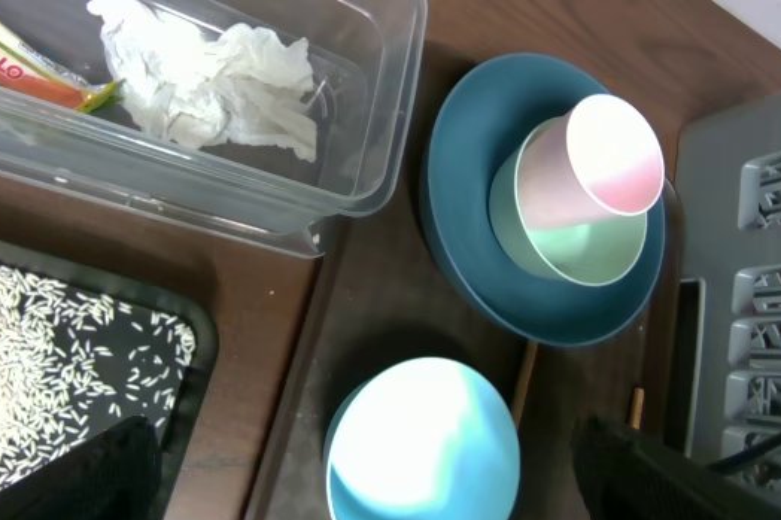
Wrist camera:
Is it the tissue near (212,91) or the pale green bowl near (586,254) that is farther from the gripper's fingertips? Return JSON. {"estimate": "pale green bowl"}
which object is closer to the fingertips, the pink cup near (592,161) or the dark blue plate near (523,88)? just the name please. Return JSON. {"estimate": "pink cup"}
Find the pale green bowl near (586,254) in the image. Is the pale blue-white bowl near (421,453) to the right or left of it? Return JSON. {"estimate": "left"}
In the wrist camera image, which vertical direction is the pale blue-white bowl near (421,453) from the dark blue plate near (523,88)? Reply with down or up. Return JSON. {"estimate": "down"}
fingertips past the pale blue-white bowl near (421,453) after moving the gripper 0.069 m forward? Return JSON. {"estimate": false}
